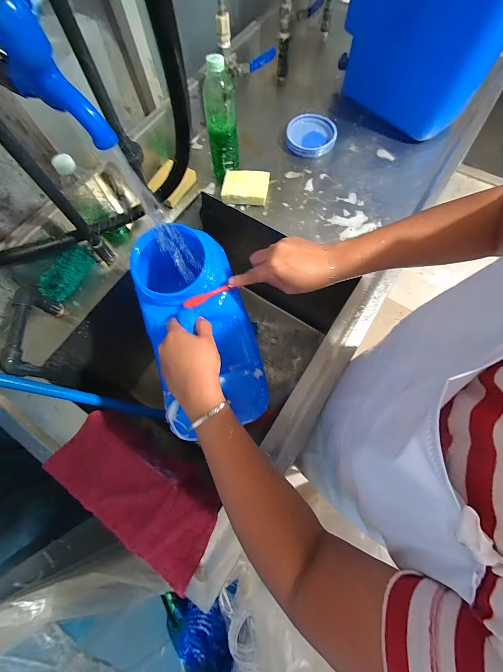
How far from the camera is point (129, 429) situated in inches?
21.19

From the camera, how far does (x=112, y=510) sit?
1.348 feet

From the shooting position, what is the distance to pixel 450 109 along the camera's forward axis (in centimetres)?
63.1

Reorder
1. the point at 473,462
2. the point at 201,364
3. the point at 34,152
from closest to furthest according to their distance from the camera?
the point at 473,462 → the point at 201,364 → the point at 34,152

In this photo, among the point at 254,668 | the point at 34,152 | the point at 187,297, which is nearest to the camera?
the point at 187,297

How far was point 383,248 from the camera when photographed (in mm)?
335

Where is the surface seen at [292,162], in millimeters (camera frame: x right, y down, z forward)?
(101, -423, 642)

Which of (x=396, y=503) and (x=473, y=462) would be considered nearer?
(x=473, y=462)

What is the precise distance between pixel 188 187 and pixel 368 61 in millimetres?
516

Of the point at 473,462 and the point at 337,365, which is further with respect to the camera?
the point at 337,365

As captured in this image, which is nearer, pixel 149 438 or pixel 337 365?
pixel 337 365

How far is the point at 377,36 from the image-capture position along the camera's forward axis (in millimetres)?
576

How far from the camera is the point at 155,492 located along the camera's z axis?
426 mm

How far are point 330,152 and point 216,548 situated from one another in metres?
0.85

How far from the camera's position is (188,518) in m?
0.42

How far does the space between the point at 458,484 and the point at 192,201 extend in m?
0.68

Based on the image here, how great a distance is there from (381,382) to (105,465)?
1.448 feet

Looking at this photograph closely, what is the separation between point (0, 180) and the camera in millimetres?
512

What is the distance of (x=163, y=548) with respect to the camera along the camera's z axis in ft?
1.32

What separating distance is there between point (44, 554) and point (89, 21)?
0.91 meters

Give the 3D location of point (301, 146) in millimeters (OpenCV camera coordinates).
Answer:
(124, -467, 646)

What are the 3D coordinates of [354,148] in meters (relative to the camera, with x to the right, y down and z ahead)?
(0.260, -0.473, 0.663)

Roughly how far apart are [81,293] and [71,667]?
1.983 feet
